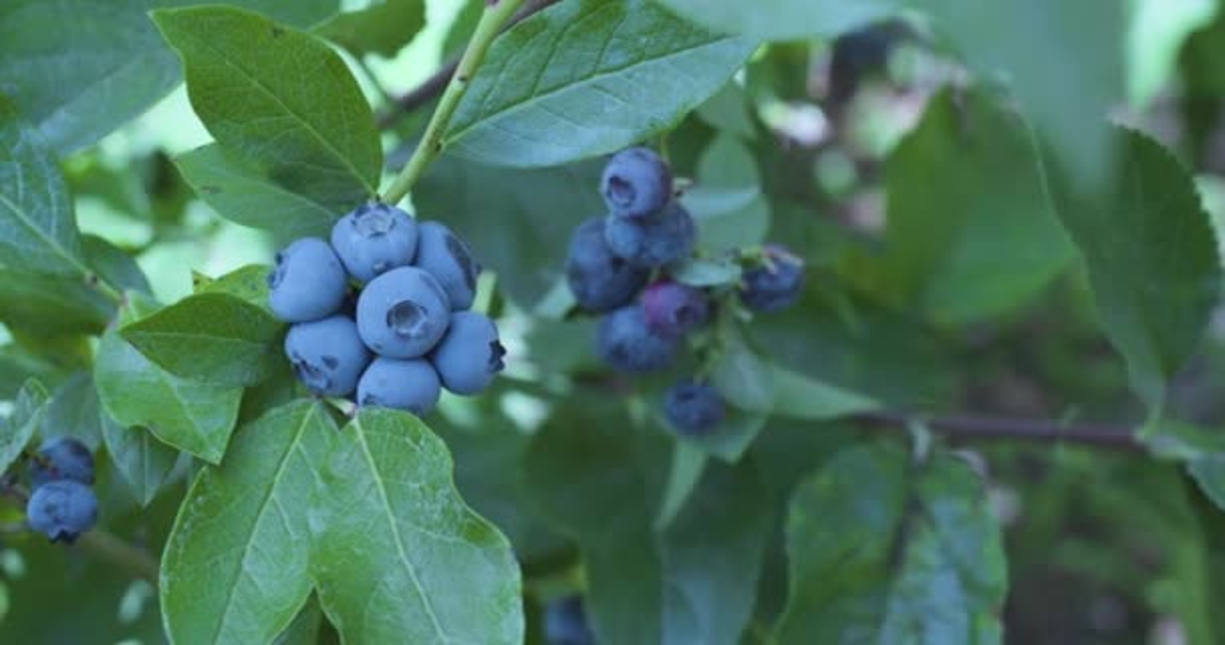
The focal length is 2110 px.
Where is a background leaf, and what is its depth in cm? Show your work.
Pixel: (164, 398)
Endpoints: (97, 353), (228, 442)
Apparent size = sqrt((228 - 97)^2 + (442 - 353)^2) = 158 px
Physical size: about 2.2 cm
Distance from the camera = focal length * physical size / apparent size = 2110 * 2.2 / 158 = 29.4 cm
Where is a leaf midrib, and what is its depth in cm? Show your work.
Pixel: (569, 87)
Endpoints: (446, 138), (736, 37)
Apparent size = sqrt((736 - 446)^2 + (138 - 37)^2) = 307 px
Physical size: about 4.4 cm
Distance from the camera = focal length * physical size / apparent size = 2110 * 4.4 / 307 = 30.2 cm
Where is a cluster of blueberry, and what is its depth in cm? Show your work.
Pixel: (649, 287)
Endpoints: (609, 162), (720, 420)
Apparent size = sqrt((720 - 609)^2 + (420 - 162)^2) = 281 px
Physical size: about 4.5 cm
Distance from the camera = focal length * physical size / apparent size = 2110 * 4.5 / 281 = 33.8 cm
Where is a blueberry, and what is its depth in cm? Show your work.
Pixel: (601, 271)
Endpoints: (575, 230), (621, 305)
Apparent size = sqrt((621 - 575)^2 + (305 - 230)^2) = 88 px
Physical size: about 1.4 cm
Distance from the camera = focal length * physical size / apparent size = 2110 * 1.4 / 88 = 33.6 cm
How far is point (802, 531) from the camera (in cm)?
39.7
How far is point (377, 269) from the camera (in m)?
0.290
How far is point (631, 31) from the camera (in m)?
0.299
